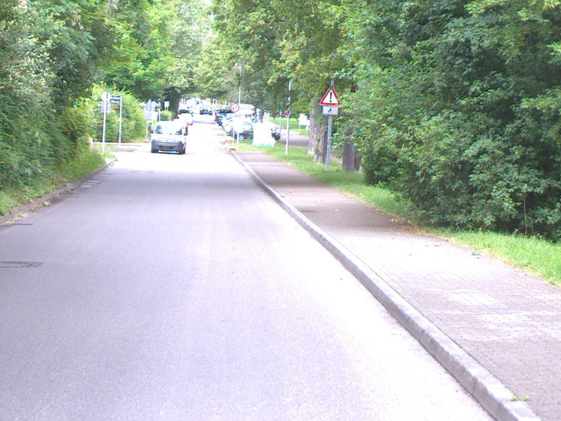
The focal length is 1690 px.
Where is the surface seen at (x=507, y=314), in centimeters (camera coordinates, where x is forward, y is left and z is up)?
(1504, -202, -92)

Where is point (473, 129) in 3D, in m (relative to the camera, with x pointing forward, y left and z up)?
(28.75, -3.30, 1.37)

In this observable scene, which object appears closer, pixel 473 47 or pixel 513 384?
pixel 513 384

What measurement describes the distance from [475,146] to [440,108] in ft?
5.33

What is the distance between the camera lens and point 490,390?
10397mm

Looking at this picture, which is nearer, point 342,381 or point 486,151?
point 342,381

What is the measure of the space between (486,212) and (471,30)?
10.1ft

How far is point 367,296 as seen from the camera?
17915 millimetres

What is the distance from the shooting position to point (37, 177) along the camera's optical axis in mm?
39807

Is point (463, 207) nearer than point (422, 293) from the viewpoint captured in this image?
No

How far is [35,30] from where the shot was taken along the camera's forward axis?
28.9 m

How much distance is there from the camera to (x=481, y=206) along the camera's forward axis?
28727mm

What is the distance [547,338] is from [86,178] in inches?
1434

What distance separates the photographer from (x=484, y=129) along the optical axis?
93.4 ft

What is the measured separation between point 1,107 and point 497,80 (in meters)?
8.20

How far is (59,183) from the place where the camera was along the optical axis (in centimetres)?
4294

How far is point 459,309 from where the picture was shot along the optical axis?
15544 millimetres

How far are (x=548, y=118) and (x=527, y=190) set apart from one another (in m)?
1.21

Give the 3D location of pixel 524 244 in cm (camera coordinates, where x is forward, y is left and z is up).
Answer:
(2354, -340, -47)

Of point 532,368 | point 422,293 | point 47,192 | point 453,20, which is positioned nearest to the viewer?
point 532,368

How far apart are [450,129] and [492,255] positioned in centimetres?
560

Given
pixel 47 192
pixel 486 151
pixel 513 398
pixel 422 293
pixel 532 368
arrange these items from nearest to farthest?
pixel 513 398 → pixel 532 368 → pixel 422 293 → pixel 486 151 → pixel 47 192

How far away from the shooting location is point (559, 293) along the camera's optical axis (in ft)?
56.7
